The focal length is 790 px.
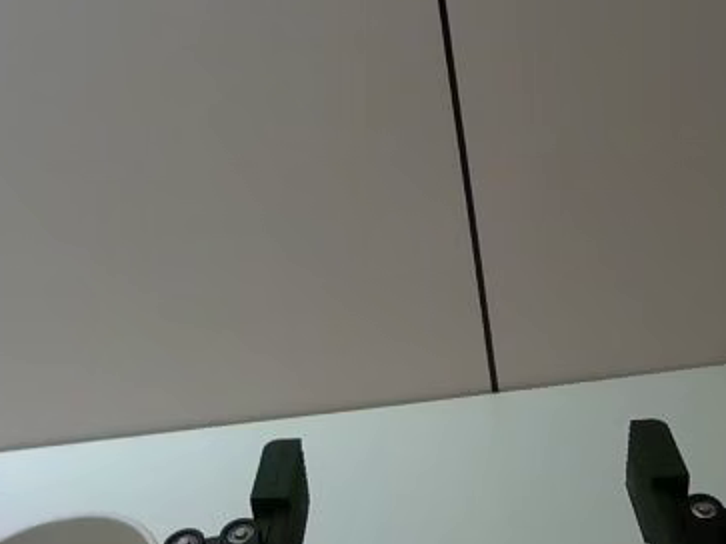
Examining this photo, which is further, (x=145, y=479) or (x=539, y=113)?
(x=145, y=479)

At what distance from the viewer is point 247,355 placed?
0.54m

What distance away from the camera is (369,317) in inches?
20.39

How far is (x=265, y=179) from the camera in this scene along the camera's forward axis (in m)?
0.48

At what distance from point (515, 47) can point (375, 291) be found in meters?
0.18

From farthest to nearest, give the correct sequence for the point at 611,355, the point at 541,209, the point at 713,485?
1. the point at 611,355
2. the point at 541,209
3. the point at 713,485

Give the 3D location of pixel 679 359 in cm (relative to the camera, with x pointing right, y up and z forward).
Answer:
(21.1, -5.8, 51.0)

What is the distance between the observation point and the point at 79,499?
1.732 feet

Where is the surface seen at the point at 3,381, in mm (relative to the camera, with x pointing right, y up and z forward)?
(-244, -74, 572)

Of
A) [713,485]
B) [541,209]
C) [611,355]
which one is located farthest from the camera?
[611,355]

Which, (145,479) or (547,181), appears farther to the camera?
(145,479)

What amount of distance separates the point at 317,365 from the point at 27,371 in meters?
0.20

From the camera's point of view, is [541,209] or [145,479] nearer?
[541,209]

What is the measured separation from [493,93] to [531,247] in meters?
0.10

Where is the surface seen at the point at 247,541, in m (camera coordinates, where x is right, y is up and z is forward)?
(-0.021, -0.051, 0.155)

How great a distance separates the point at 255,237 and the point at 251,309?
0.05 metres

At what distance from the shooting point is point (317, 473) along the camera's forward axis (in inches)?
19.72

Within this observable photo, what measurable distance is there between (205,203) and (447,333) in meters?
0.17

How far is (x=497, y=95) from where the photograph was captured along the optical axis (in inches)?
17.27

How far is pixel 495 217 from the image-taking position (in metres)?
0.47

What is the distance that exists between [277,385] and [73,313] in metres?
0.14

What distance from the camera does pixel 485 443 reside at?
49.3 cm

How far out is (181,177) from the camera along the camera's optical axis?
48.6 centimetres
